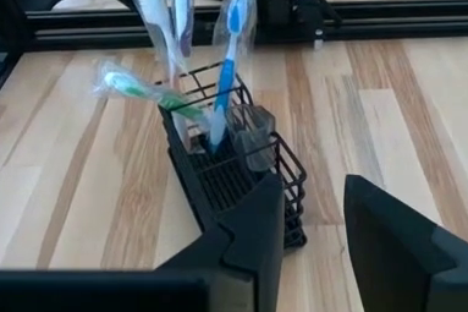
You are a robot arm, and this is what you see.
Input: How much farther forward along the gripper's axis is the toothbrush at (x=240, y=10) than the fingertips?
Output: 19.5 centimetres along the approach axis.
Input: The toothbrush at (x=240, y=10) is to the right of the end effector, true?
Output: No
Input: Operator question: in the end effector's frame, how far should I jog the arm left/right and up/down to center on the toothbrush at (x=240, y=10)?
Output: Go 3.7 centimetres left and 3.1 centimetres up.
